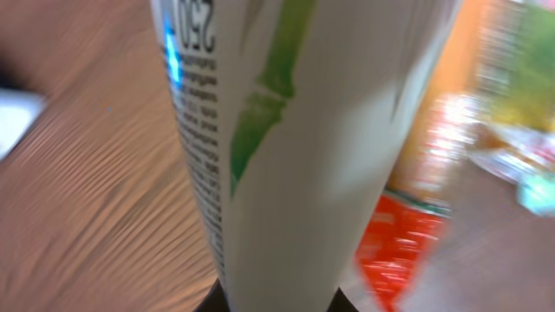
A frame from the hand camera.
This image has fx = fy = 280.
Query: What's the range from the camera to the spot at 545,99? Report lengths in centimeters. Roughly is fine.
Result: Estimated at 15 cm.
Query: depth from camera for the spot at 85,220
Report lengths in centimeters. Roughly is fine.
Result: About 28 cm from the camera.
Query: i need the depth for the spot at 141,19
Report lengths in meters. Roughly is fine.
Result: About 0.22 m.
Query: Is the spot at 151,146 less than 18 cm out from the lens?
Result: No
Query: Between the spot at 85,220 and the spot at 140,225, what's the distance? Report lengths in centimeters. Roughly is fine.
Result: I'd say 6 cm.
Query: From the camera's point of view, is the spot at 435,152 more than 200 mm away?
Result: No
